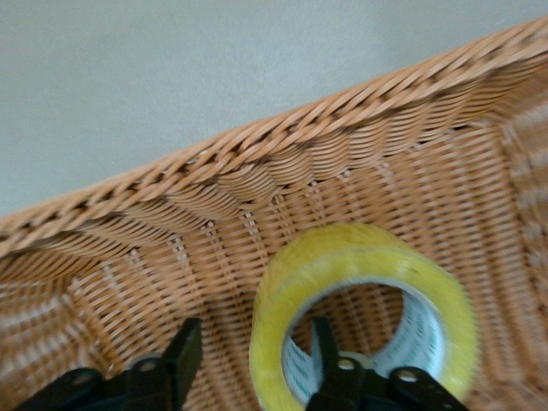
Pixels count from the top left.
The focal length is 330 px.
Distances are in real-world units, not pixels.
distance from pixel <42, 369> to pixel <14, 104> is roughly 15cm
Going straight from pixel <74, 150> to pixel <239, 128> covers 12cm.
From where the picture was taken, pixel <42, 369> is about 18cm away.
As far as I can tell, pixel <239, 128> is 13cm from the camera.
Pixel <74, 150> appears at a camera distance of 19cm.
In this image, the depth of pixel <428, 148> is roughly 19cm.
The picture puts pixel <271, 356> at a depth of 15cm.
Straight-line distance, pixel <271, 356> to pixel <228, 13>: 18cm.
